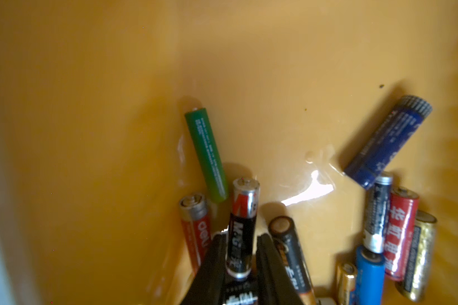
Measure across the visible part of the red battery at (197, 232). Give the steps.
True span: about 1.2 cm
Opposite edges: (184, 235), (209, 231)
Span in the image = sqrt((209 - 184)^2 + (235 - 231)^2) = 25 px
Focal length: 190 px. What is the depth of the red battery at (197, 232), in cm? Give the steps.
Depth = focal length * true span / span in the image = 190 * 1.2 / 25 = 9.1 cm
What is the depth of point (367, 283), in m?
0.103
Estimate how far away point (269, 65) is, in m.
0.090
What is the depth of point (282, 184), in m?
0.102
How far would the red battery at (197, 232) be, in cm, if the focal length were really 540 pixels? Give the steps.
Depth = focal length * true span / span in the image = 540 * 1.2 / 25 = 25.9 cm
